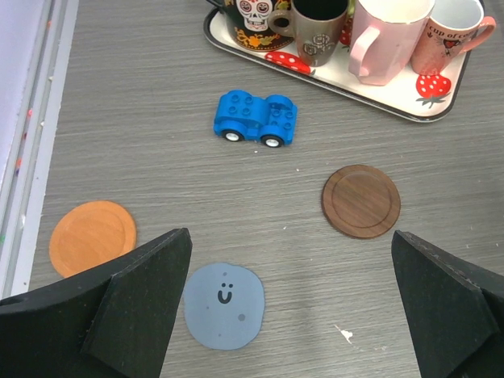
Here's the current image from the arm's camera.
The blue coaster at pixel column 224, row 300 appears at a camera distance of 355 mm.
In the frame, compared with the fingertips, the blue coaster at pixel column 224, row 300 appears lower.
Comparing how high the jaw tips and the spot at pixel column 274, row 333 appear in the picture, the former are higher.
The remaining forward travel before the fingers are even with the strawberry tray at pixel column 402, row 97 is 308 mm.
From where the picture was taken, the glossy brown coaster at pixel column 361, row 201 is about 396 mm away.
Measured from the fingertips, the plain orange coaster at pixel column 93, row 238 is 310 mm away.
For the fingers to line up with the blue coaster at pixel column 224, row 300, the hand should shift 70 mm left.
